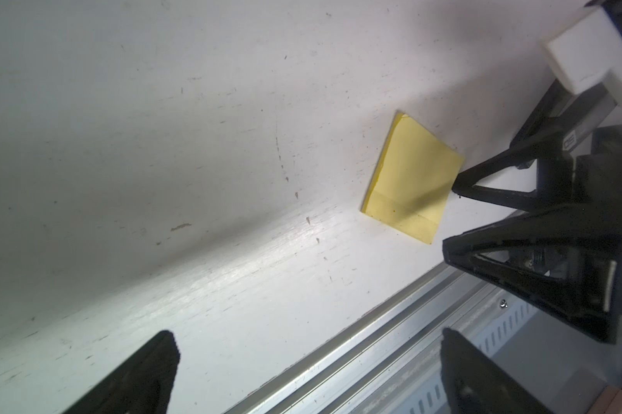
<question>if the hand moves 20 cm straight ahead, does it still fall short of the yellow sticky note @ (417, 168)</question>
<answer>no</answer>
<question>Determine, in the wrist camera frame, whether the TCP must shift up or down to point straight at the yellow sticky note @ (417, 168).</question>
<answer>up</answer>
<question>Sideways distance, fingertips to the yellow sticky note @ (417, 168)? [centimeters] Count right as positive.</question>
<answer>+8.4</answer>
